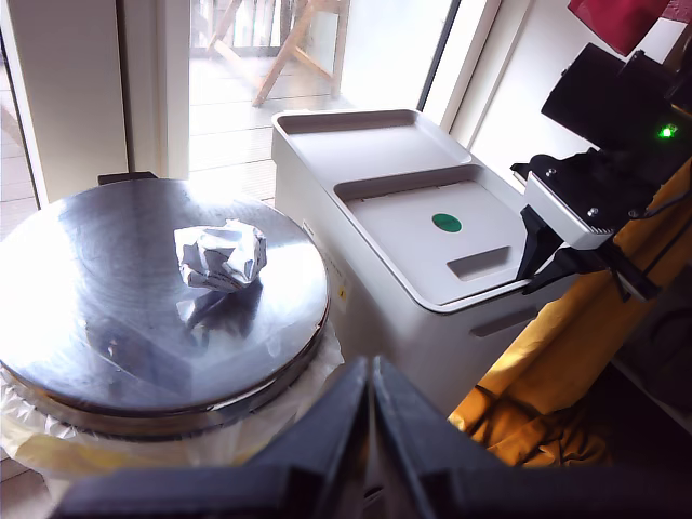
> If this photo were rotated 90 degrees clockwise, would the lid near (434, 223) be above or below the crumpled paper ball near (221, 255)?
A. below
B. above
A.
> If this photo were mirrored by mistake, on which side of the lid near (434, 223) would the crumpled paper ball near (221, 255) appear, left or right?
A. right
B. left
A.
